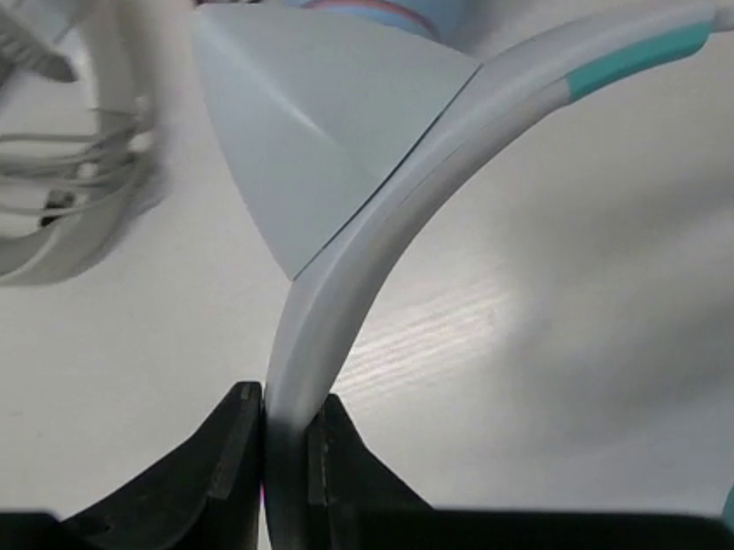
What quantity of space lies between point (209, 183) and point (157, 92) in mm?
68

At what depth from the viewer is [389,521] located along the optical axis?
0.04 meters

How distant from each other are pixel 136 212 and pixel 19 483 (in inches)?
7.90

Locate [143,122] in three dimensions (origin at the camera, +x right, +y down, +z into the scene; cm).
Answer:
(-13.7, -9.3, 41.3)

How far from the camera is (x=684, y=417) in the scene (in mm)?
316

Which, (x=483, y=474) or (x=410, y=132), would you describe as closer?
(x=410, y=132)

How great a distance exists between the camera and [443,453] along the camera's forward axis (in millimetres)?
348

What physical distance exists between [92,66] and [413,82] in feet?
0.98

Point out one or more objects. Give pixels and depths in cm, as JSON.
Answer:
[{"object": "pale blue-white headband", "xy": [358, 250], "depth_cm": 11.8}]

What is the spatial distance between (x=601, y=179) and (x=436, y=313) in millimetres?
100

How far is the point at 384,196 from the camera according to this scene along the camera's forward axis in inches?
4.57

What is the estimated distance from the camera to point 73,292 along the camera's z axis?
1.393 ft

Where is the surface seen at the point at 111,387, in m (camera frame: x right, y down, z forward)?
(-0.160, 0.070, 0.412)

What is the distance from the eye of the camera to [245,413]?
0.398ft

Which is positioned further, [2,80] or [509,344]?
[2,80]

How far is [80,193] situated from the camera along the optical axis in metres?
0.37

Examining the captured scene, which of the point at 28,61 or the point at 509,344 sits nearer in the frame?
the point at 509,344

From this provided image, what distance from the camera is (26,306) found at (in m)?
0.43
